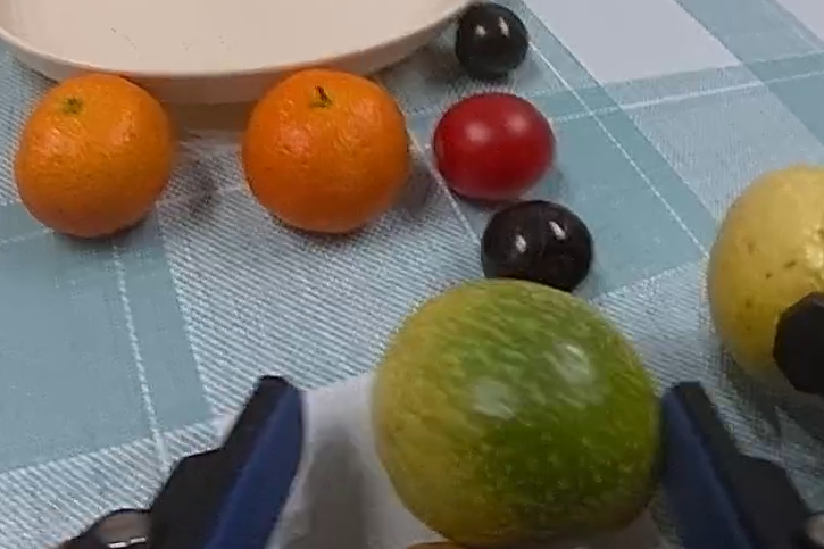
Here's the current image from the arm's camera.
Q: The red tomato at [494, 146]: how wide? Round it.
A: 3 centimetres
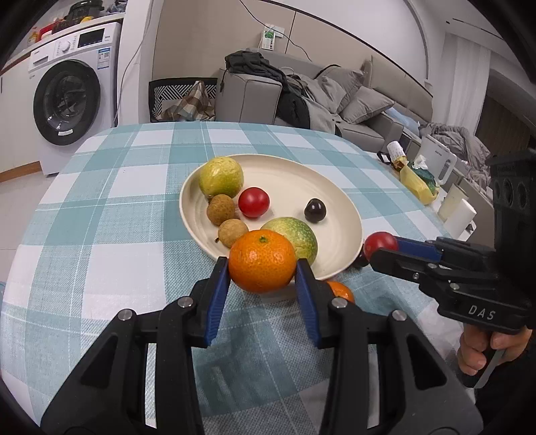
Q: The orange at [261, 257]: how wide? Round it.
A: 4 centimetres
